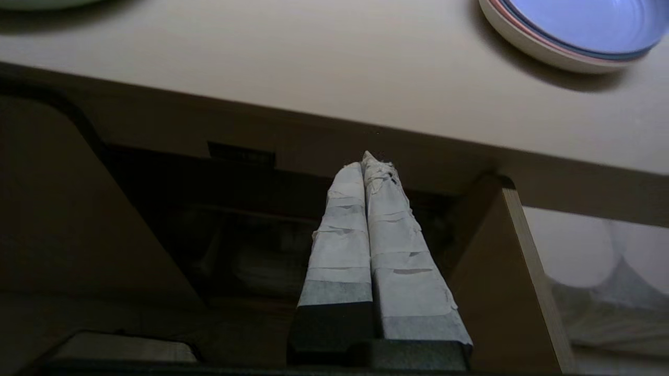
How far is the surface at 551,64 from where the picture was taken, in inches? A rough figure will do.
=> 13 in
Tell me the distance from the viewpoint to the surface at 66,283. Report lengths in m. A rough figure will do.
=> 0.77 m
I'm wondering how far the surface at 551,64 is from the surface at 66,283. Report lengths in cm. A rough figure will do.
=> 101 cm
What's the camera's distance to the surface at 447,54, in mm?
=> 336 mm
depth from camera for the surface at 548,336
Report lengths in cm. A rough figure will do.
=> 25 cm
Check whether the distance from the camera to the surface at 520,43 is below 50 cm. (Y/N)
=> Y
